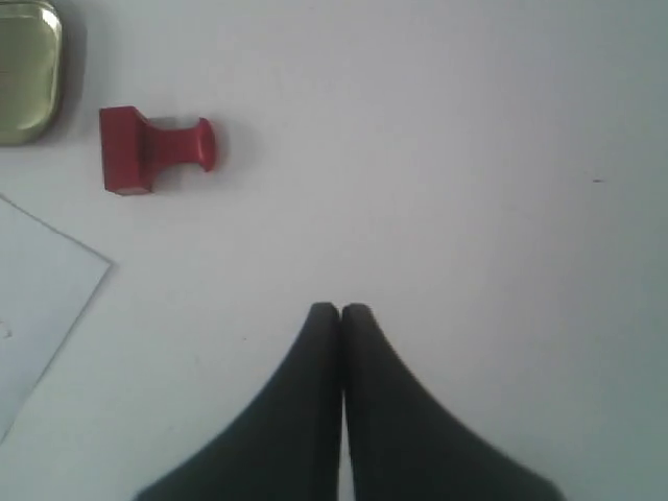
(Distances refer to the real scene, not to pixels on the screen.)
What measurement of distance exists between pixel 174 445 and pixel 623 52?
31.9 centimetres

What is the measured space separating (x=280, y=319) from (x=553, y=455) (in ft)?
0.502

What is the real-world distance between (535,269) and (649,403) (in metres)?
0.084

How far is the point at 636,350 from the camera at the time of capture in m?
0.263

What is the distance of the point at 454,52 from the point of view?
0.949 feet

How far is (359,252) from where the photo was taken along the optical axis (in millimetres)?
279

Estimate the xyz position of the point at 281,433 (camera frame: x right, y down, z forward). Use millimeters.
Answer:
(-7, 28, 70)

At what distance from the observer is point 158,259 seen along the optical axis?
0.931ft

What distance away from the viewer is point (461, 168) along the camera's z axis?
0.281 meters

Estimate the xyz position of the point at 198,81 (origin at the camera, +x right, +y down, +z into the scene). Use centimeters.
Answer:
(-7.7, -8.3, 29.7)

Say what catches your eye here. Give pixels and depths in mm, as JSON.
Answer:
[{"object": "red stamp", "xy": [151, 150], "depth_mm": 277}, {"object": "paper", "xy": [42, 303], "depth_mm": 284}]

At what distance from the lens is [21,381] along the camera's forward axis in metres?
0.278

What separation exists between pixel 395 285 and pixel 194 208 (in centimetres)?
11.9

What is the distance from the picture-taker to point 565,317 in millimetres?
267

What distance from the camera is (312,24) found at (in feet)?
0.974
